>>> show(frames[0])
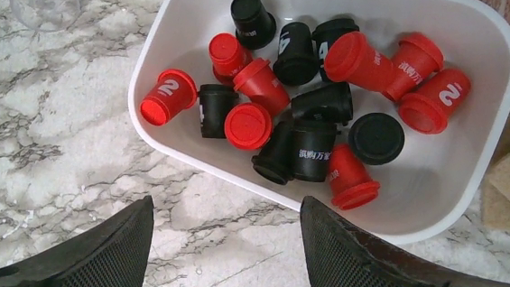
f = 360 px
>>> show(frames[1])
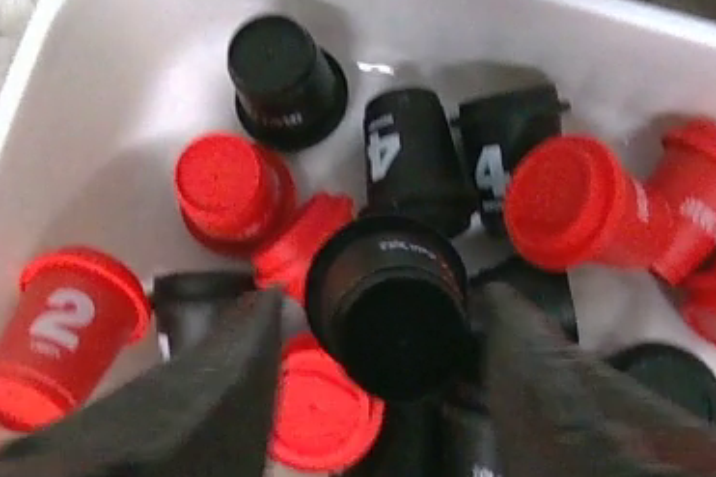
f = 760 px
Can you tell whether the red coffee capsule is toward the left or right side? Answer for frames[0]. right
